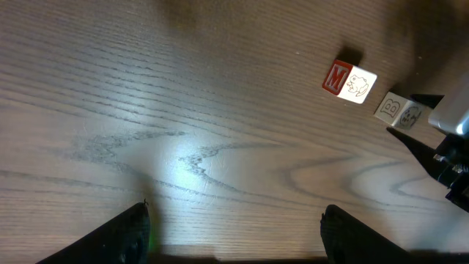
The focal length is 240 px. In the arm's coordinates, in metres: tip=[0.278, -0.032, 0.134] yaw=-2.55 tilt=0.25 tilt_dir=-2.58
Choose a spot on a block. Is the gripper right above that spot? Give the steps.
Block: at (349, 81)
Going straight down, the gripper lands at: (197, 100)
Offset right in the image ≈ 0.133 m
Offset up in the image ≈ 0.019 m
Image right, in the arm's axes = (cos(yaw), sin(yaw)) = (cos(-2.55), sin(-2.55)) = (-0.830, -0.558)
Image up, in the arm's axes = (-sin(yaw), cos(yaw)) = (0.558, -0.830)
Move = offset right * image right + offset up * image up = 0.133 * (-0.830, -0.558) + 0.019 * (0.558, -0.830) = (-0.100, -0.090) m
Goal = tip + move = (0.278, -0.032) + (-0.100, -0.090) = (0.178, -0.122) m
Length of the move = sqrt((-0.100)^2 + (-0.090)^2) = 0.135 m
Lined up (within 0.02 m)? 0.135 >= 0.02, so no
